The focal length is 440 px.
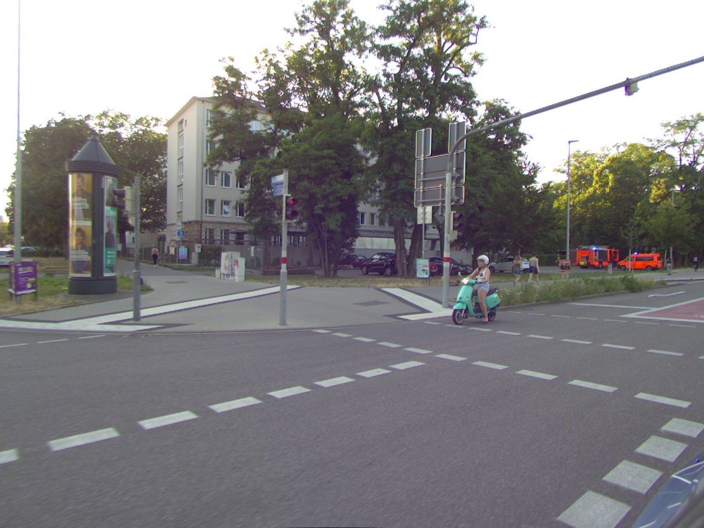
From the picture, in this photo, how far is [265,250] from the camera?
126 ft

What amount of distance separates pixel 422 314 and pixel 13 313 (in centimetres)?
1082

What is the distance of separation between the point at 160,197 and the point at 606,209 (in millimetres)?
70541

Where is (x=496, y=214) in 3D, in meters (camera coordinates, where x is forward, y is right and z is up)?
(30.28, 9.89, 3.23)

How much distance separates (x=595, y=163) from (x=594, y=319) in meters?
81.5

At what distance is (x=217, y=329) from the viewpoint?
9.43 meters

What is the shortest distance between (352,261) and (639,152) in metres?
64.2

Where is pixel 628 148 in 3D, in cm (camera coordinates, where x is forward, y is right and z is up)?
(8028, 4958, 1993)

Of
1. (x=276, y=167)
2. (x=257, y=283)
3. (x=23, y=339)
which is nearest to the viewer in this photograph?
(x=23, y=339)

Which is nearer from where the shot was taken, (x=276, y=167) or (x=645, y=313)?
(x=645, y=313)

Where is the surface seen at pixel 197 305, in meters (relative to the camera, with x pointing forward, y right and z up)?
(13.03, -4.66, -1.19)

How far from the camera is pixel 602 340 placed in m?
8.26

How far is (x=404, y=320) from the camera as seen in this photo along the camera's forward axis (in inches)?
442

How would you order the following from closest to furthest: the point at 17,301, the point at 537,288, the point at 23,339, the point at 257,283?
1. the point at 23,339
2. the point at 17,301
3. the point at 537,288
4. the point at 257,283

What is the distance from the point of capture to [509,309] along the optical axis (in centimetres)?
1411

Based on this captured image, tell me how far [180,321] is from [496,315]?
805 cm

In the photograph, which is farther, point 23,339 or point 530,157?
point 530,157

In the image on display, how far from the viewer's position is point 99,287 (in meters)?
14.7

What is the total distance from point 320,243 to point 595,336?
2024 cm

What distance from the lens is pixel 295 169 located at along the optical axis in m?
23.5

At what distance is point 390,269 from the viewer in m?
30.2

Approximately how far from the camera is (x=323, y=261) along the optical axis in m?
27.5

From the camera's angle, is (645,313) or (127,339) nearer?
(127,339)
